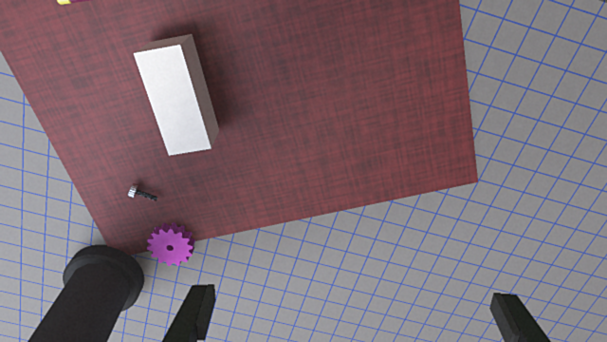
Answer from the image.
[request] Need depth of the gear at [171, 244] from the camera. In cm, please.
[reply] Depth: 53.7 cm.
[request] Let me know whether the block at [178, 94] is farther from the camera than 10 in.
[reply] Yes
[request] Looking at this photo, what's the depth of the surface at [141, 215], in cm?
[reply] 53.5 cm or so.
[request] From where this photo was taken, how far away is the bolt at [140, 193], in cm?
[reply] Approximately 51.1 cm.
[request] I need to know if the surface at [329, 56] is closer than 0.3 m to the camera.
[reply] No
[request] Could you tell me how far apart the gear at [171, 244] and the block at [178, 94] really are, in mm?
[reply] ~193 mm
